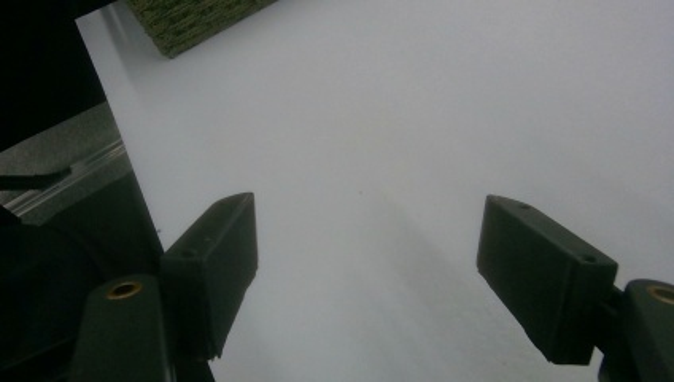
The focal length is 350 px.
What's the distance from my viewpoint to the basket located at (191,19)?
34.7 cm
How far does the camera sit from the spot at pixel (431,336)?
17.3 cm
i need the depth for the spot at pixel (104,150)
125.6 cm
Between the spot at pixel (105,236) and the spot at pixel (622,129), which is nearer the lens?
the spot at pixel (622,129)
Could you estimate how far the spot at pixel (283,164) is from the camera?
25.4 cm
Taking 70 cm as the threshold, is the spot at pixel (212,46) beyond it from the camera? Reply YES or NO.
NO
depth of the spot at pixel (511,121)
23.3 cm
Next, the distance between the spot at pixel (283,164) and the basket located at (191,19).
21.0 cm
